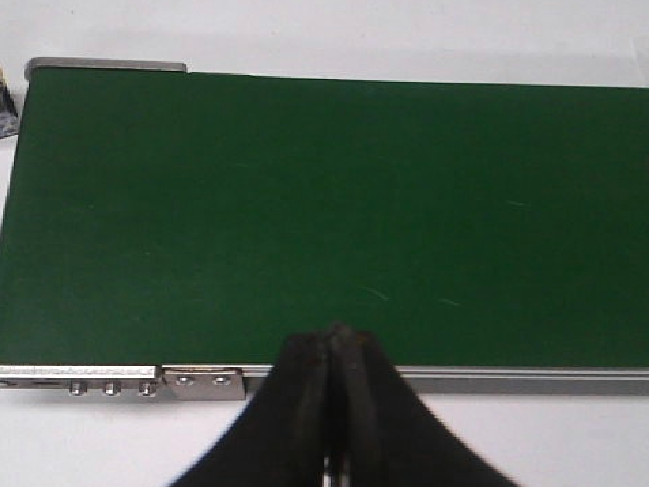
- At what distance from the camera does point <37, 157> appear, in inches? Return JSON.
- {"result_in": 12.4}
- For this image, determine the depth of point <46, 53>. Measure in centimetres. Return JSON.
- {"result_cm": 41.6}
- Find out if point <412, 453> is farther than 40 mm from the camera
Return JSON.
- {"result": true}
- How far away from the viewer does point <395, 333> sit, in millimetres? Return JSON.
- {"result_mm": 296}
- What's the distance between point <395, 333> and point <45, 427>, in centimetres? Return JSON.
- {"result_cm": 18.2}
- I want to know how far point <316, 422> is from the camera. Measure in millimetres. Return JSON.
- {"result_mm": 99}
